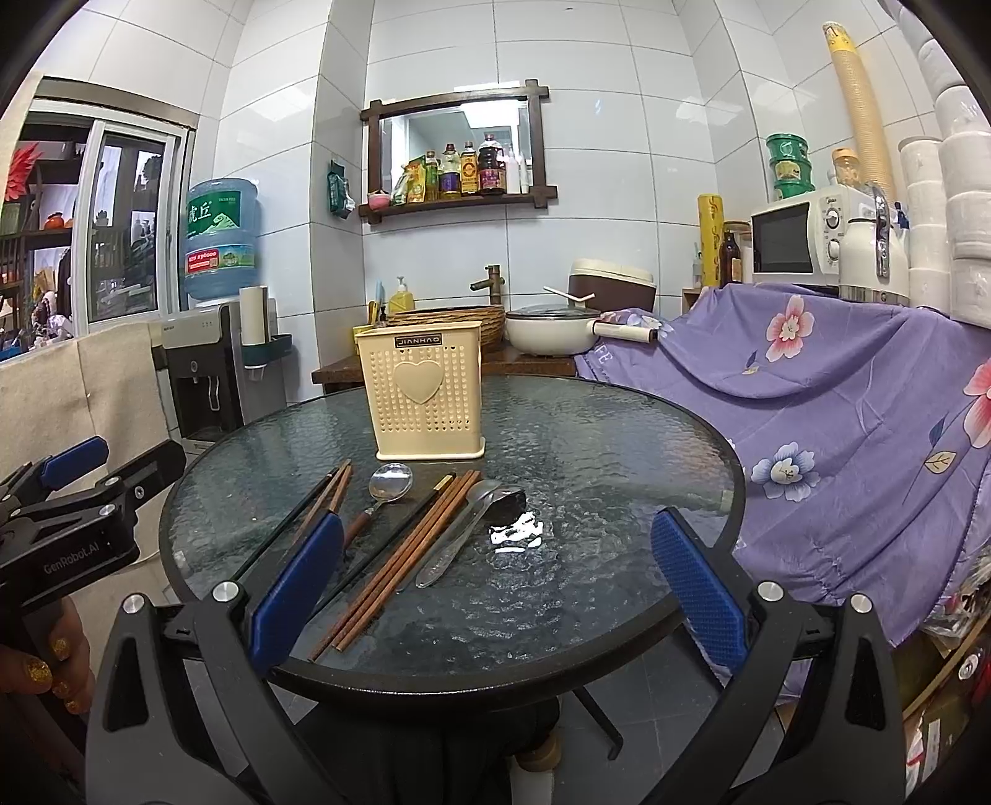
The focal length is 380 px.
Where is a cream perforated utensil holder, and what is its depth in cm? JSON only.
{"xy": [421, 373], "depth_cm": 42.2}
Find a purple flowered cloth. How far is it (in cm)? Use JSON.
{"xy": [768, 376], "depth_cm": 66.5}
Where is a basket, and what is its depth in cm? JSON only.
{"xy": [490, 314], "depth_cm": 112.2}
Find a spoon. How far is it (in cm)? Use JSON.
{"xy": [390, 482], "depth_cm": 36.4}
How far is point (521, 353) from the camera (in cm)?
113.5
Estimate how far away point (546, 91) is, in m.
1.142
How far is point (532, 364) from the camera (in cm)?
102.7
